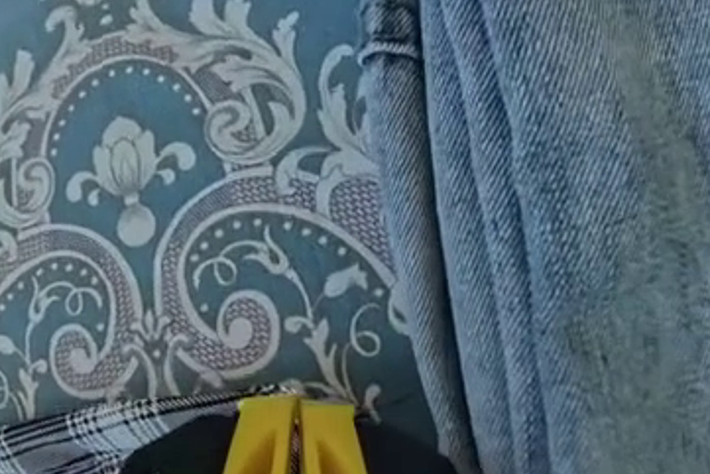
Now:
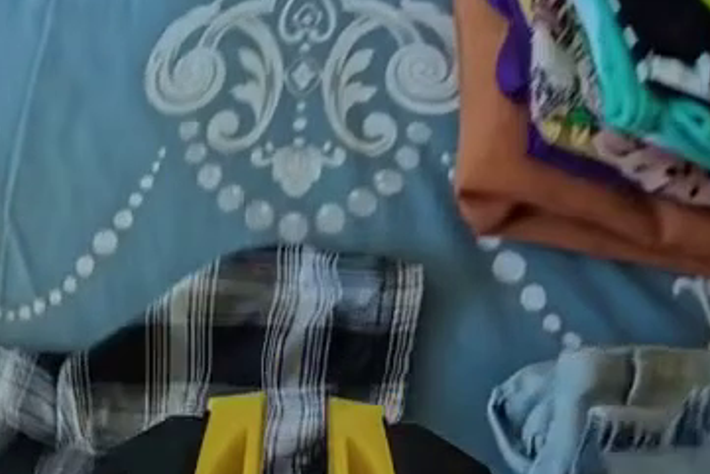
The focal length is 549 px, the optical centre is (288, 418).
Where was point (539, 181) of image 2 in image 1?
out of view
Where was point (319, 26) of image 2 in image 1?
out of view
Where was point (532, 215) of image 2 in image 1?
out of view
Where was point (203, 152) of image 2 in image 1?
out of view
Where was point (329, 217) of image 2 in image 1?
out of view
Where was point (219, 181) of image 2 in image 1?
out of view
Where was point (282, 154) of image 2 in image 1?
out of view
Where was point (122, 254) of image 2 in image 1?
out of view
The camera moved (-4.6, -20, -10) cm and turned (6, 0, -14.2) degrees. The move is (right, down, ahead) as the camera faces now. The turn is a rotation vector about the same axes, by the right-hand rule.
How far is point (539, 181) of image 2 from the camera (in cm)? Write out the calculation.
Match in image 1: out of view, so can't triangulate
Depth by eye ≈ 30.0 cm
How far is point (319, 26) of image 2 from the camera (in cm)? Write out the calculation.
Match in image 1: out of view, so can't triangulate
Depth by eye ≈ 39.7 cm
